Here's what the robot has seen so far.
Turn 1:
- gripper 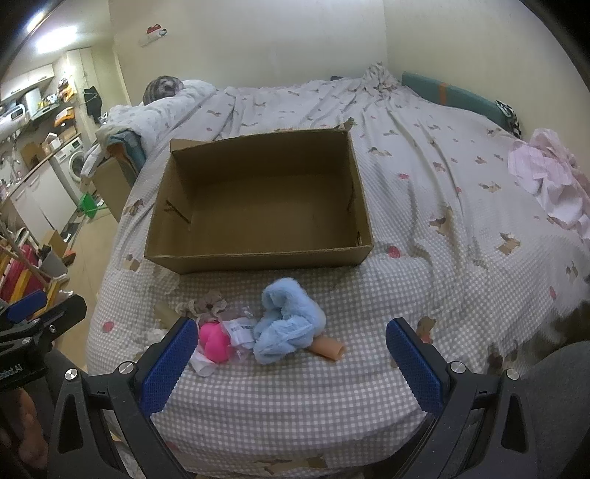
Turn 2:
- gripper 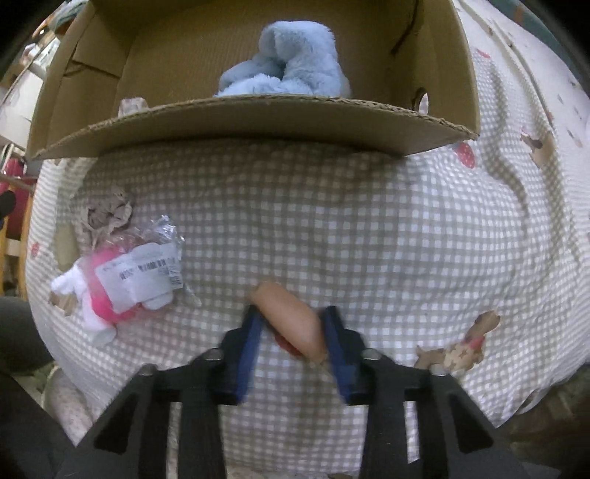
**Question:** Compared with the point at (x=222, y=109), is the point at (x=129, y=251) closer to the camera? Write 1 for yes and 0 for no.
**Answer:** 0

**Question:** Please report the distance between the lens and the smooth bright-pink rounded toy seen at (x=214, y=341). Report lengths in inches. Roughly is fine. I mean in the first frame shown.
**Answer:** 9

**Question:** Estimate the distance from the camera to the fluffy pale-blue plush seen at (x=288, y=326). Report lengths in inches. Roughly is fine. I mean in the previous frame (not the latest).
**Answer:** 8

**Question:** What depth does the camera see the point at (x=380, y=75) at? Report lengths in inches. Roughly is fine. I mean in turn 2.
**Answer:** 5

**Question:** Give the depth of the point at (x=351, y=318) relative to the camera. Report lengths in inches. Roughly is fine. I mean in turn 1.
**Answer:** 10

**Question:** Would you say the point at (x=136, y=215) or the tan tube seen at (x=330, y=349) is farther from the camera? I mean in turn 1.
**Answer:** point at (x=136, y=215)

